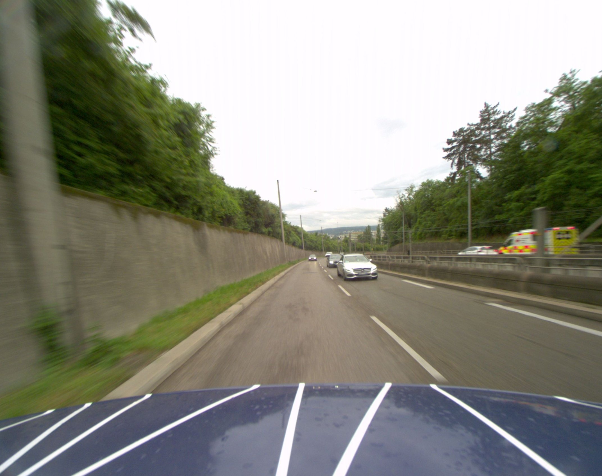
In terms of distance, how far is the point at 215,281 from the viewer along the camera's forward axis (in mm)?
9366

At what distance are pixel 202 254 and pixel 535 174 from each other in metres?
38.0

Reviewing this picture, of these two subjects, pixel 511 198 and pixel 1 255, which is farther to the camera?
pixel 511 198

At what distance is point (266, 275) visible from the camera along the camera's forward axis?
53.6ft

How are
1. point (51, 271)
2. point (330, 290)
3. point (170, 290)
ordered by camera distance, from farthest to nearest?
point (330, 290)
point (170, 290)
point (51, 271)

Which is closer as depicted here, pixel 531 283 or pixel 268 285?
pixel 531 283

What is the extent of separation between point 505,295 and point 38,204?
10393 mm

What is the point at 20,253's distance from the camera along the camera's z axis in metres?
3.21

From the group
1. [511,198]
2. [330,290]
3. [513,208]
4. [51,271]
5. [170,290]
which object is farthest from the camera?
[511,198]

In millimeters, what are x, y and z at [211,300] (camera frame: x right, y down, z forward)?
(-2780, 1955, 7796)

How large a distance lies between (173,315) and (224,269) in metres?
4.67

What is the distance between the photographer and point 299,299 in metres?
8.97

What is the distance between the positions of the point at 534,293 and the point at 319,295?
246 inches

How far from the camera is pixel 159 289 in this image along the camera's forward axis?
585 cm

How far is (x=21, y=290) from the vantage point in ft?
10.4

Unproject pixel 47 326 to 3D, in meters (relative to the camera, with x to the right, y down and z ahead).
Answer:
(-3.25, 1.14, 3.23)

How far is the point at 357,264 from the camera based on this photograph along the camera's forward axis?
48.4ft

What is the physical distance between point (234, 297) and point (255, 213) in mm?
16409

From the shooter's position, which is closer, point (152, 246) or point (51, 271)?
point (51, 271)

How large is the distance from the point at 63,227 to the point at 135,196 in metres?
3.98

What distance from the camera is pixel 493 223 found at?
3352cm

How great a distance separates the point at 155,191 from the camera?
28.3ft

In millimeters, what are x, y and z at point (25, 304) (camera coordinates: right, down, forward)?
(-3449, 829, 3166)
